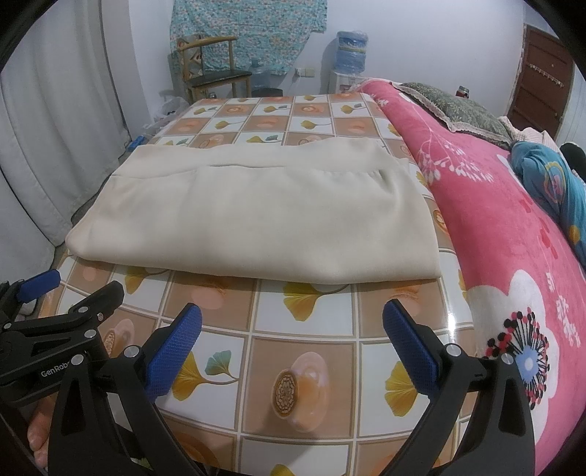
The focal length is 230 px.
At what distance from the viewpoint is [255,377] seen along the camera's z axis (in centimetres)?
16.8

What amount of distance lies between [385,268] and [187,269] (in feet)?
0.639

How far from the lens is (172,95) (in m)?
1.507

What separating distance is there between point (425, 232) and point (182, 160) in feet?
1.115

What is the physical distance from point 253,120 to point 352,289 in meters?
0.436

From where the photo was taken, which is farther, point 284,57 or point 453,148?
point 284,57

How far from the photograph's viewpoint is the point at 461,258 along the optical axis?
0.745 feet

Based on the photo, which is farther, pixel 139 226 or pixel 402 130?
pixel 402 130

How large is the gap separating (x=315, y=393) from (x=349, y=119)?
52.0 cm

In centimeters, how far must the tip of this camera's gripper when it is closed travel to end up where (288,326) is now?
8.0

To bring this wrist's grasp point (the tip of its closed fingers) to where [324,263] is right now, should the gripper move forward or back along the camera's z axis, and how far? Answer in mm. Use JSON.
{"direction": "forward", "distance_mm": 74}

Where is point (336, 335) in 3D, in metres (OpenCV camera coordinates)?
(0.042, 0.085, 0.190)

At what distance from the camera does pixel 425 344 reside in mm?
66

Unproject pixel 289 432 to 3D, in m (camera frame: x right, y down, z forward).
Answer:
(0.000, 0.158, 0.138)

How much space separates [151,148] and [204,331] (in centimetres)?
33.1

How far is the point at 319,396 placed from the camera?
0.157 m

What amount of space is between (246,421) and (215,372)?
52mm

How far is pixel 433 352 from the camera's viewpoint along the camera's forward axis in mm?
61

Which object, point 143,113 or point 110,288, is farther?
point 143,113

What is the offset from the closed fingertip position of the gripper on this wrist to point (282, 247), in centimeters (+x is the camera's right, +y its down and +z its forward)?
(-0.8, -3.1, 7.3)

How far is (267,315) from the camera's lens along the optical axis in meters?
0.204

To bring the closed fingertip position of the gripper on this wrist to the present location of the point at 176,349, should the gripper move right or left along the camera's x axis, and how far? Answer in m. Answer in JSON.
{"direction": "left", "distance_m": 0.048}

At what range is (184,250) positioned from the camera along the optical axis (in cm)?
19.8

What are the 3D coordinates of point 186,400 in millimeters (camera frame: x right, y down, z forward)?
(-92, 142, 149)

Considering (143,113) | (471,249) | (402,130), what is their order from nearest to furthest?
1. (471,249)
2. (402,130)
3. (143,113)

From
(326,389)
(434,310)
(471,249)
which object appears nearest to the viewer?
(326,389)

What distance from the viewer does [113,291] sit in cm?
11.6
